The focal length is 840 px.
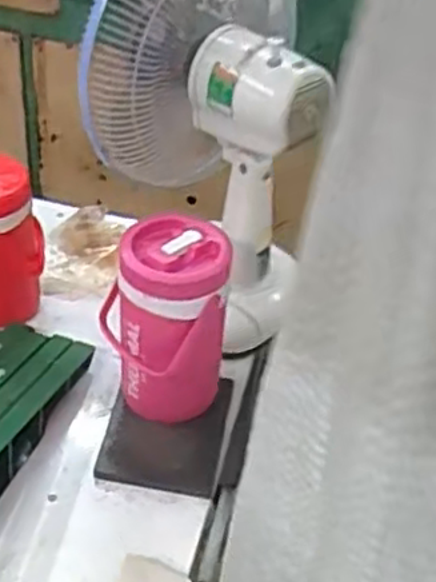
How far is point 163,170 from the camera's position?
125.1 centimetres

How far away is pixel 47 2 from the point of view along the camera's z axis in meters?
2.312

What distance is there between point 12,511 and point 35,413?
0.129 meters

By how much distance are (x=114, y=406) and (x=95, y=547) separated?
22.7 centimetres

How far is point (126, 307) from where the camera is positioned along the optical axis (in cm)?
100.1

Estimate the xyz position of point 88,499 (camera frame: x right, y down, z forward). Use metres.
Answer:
(-0.165, 0.265, 1.033)

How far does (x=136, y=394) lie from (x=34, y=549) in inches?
9.47

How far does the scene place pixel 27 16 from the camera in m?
2.427

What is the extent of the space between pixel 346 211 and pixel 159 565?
84.9 cm

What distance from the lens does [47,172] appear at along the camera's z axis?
255.4cm

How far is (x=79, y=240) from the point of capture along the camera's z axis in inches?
54.40

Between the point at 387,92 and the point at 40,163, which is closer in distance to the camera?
the point at 387,92

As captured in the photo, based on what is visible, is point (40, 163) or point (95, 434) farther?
point (40, 163)

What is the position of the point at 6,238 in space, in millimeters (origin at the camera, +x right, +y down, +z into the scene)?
(-291, -71, 1148)

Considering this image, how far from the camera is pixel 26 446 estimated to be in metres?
1.031

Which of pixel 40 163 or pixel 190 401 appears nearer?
pixel 190 401

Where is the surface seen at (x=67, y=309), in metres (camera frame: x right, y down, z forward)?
(-0.236, 0.029, 1.299)

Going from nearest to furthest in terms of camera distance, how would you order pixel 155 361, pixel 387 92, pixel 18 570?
1. pixel 387 92
2. pixel 18 570
3. pixel 155 361

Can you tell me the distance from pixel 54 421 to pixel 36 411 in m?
0.098

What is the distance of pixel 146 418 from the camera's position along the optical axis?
1097 mm

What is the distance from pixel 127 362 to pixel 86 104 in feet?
1.097

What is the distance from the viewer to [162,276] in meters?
0.981

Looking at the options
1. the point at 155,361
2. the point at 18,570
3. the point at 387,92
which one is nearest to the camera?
the point at 387,92
